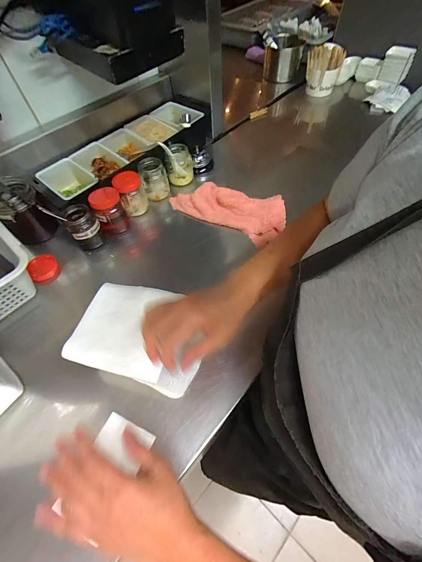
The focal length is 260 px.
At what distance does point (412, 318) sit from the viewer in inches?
6.86

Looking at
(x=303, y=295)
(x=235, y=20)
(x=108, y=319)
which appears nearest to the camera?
(x=303, y=295)

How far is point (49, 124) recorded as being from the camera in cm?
62.6

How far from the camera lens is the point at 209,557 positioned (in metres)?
0.232

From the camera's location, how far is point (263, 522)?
96.8cm

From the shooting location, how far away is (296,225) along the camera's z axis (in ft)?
1.272

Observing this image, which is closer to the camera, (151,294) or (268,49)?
(151,294)

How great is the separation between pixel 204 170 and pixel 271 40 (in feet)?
1.989

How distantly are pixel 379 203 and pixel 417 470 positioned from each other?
0.624ft

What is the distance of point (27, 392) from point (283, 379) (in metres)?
0.438

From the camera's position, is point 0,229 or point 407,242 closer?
point 407,242

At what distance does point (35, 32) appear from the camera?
48.5 cm

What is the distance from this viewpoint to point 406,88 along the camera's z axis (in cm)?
85.6

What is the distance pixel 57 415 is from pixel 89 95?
758 millimetres

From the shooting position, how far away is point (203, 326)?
30.0 centimetres

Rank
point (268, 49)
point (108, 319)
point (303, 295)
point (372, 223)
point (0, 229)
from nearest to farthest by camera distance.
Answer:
1. point (372, 223)
2. point (303, 295)
3. point (108, 319)
4. point (0, 229)
5. point (268, 49)

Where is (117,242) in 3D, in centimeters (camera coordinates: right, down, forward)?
(-22.1, -9.0, 62.1)

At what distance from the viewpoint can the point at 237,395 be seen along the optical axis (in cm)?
41.1

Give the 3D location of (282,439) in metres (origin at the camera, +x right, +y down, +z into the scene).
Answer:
(0.078, 0.173, 0.287)

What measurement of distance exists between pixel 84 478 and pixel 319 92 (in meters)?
1.190

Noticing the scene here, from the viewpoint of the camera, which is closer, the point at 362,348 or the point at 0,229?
the point at 362,348

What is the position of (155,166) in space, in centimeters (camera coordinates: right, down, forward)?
(-13.6, -28.0, 64.2)

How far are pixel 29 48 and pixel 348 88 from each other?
1053 millimetres
